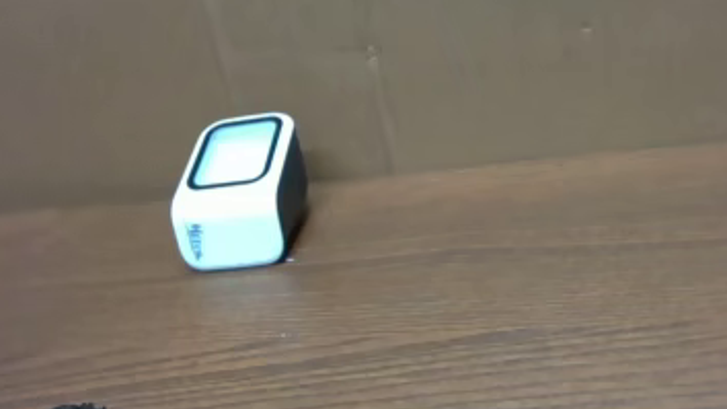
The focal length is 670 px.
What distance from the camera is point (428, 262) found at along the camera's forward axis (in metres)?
0.492

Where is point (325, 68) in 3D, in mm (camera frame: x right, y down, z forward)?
(-33, -126, 625)

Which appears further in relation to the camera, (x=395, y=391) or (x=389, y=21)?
(x=389, y=21)

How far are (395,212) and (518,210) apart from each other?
10.8cm

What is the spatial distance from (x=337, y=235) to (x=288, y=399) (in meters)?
0.194

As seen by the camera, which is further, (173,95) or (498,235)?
(173,95)

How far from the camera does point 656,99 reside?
1.819 feet

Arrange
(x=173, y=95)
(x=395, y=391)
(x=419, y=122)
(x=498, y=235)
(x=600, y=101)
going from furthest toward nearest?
1. (x=173, y=95)
2. (x=419, y=122)
3. (x=600, y=101)
4. (x=498, y=235)
5. (x=395, y=391)

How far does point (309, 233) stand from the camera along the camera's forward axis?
1.898 ft

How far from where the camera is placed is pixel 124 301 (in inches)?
21.32

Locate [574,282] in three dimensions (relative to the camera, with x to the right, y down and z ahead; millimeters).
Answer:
(139, 51, 426)

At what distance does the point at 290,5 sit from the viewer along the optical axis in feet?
1.988

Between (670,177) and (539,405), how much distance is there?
10.73 inches

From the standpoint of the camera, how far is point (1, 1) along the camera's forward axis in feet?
2.262

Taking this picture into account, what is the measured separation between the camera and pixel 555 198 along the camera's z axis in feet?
1.760

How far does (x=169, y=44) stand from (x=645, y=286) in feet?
1.599

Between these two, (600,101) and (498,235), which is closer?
(498,235)

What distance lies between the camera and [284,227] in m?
0.536

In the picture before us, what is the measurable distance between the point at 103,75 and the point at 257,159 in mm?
245

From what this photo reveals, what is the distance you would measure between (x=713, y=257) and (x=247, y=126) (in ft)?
1.257

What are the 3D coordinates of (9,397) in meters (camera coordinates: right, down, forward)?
(-0.230, 0.126, 0.457)

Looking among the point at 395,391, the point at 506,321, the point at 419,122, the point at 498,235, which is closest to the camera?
the point at 395,391

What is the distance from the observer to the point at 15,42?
2.320 feet
